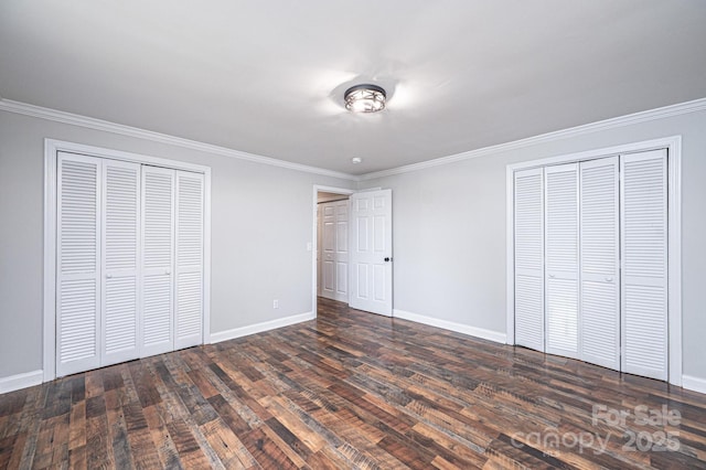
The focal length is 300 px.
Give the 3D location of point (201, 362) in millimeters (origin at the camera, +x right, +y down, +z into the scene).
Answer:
(-1605, 1349, 3227)

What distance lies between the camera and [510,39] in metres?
1.75

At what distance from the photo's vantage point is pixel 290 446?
1926 millimetres

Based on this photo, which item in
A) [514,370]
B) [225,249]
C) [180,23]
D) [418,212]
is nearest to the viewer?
[180,23]

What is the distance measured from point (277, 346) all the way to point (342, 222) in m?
3.11

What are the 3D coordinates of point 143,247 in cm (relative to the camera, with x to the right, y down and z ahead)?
(-228, 14, 333)

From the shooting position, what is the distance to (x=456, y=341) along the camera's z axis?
151 inches

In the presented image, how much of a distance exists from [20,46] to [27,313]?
221cm

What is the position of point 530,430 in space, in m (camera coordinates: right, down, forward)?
(1.20, 1.33, 2.07)

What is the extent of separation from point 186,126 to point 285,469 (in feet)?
10.2

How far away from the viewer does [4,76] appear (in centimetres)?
216

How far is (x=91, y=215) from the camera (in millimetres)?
3016

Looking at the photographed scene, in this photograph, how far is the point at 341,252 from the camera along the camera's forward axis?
20.5 ft

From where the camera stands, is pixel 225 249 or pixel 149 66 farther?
pixel 225 249

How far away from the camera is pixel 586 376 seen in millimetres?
2889

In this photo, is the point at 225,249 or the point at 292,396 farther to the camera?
the point at 225,249

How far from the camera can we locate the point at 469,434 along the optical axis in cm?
203

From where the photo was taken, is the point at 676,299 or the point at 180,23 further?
the point at 676,299

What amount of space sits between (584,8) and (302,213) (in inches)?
154

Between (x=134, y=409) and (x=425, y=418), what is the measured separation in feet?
7.23

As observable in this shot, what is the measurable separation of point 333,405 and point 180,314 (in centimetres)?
227

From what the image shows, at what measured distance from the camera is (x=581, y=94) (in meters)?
2.45

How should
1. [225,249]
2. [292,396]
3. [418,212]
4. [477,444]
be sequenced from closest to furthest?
[477,444]
[292,396]
[225,249]
[418,212]
